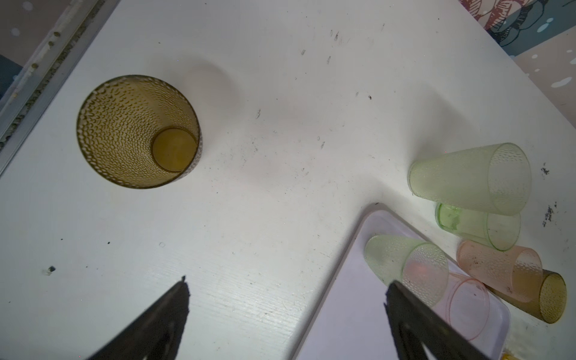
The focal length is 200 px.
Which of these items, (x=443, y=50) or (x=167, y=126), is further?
(x=443, y=50)

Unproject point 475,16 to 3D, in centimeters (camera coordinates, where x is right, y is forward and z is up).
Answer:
(36.8, 39.5, 29.1)

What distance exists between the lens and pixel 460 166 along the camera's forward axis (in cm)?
25.0

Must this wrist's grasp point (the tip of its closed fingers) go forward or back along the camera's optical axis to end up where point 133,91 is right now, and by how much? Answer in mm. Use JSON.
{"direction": "forward", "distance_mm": 60}

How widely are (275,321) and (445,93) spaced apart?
44.4 cm

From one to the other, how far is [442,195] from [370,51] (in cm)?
22.7

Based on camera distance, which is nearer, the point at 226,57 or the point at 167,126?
the point at 167,126

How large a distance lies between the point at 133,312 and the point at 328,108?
336 millimetres

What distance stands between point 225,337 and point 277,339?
68mm

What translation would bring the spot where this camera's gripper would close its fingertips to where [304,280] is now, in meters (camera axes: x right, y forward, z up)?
(0.025, 0.187, -0.085)

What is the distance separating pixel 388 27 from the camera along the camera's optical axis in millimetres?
329

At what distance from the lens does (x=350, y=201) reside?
0.997ft

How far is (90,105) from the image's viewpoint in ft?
0.456

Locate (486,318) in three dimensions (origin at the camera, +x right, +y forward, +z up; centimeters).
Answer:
(26.3, 26.7, -17.7)

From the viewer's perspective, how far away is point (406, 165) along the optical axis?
334mm

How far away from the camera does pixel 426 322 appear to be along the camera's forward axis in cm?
7.0

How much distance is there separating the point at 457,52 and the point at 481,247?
32.5 centimetres

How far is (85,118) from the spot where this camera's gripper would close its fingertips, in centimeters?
16.8

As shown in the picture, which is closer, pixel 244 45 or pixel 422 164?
pixel 244 45

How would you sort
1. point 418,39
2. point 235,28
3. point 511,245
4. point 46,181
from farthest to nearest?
point 418,39 > point 511,245 > point 235,28 > point 46,181

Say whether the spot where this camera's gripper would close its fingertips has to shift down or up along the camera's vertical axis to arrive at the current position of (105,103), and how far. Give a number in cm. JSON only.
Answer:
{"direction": "up", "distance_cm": 10.0}

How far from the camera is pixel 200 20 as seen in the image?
9.80 inches

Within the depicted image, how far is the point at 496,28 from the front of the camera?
39.8cm

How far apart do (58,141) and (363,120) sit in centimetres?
37.0

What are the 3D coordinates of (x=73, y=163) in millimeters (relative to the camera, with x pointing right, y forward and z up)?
(-223, 212, 11)

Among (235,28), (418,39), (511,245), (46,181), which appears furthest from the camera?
(418,39)

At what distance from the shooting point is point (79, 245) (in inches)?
8.34
